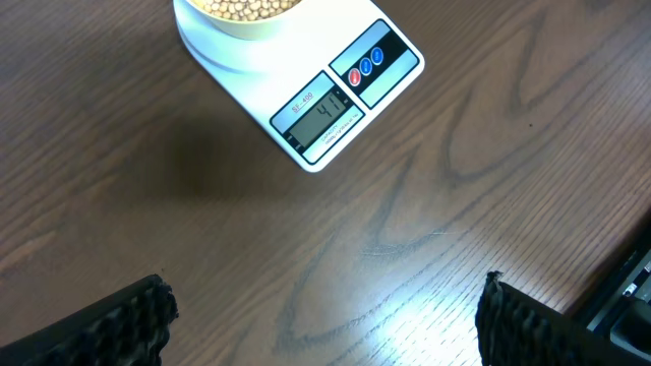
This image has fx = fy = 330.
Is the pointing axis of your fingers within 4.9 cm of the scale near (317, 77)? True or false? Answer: True
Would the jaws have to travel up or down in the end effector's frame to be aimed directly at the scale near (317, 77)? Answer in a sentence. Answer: In gripper coordinates, the vertical direction toward the scale near (317, 77) is up.
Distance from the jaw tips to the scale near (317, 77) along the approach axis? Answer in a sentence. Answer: The remaining forward travel before the fingers are even with the scale near (317, 77) is 0.233 m.
